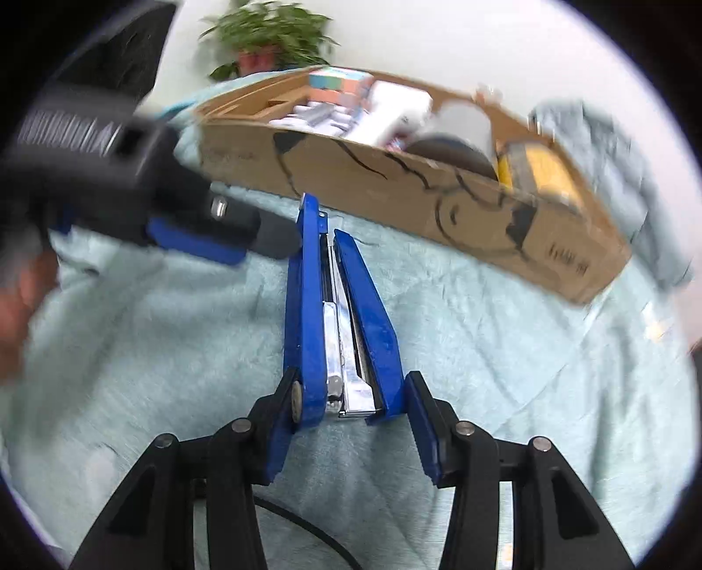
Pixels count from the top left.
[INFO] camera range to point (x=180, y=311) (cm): 15.4
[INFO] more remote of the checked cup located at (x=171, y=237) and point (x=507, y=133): Checked cup not visible.
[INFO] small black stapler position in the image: Small black stapler not found.
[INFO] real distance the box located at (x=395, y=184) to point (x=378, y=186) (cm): 1.2
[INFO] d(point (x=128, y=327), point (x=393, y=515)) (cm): 20.1
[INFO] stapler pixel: (x=306, y=307)
